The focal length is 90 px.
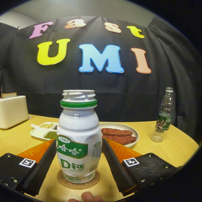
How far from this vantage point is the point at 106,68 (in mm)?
677

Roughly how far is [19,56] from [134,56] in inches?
46.85

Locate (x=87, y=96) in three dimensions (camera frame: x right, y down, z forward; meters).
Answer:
(-0.013, -0.006, 0.091)

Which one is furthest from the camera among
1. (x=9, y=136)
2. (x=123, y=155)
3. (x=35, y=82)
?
(x=35, y=82)

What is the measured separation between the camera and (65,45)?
25.28 inches

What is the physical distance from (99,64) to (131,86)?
318mm

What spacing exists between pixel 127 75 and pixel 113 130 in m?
0.524

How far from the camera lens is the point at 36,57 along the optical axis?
24.79 inches

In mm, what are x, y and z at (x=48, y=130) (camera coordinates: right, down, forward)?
(-207, 138, 307)

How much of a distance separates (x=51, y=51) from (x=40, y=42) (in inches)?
9.47

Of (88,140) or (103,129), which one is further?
(103,129)

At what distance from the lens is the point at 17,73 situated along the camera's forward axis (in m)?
0.620

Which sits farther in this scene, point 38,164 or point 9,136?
point 9,136

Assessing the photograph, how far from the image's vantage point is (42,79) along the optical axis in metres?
0.645

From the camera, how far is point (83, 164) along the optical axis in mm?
85

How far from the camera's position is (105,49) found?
2.191 feet

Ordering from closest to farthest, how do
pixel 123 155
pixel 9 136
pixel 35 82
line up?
pixel 123 155, pixel 9 136, pixel 35 82

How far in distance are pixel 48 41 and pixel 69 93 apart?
1.002 meters

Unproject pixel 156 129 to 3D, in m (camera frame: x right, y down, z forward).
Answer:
(0.216, 0.116, 0.285)

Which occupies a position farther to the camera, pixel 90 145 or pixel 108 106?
pixel 108 106

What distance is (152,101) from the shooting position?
0.719 metres

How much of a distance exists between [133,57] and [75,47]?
1.649 feet

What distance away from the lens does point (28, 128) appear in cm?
31.0
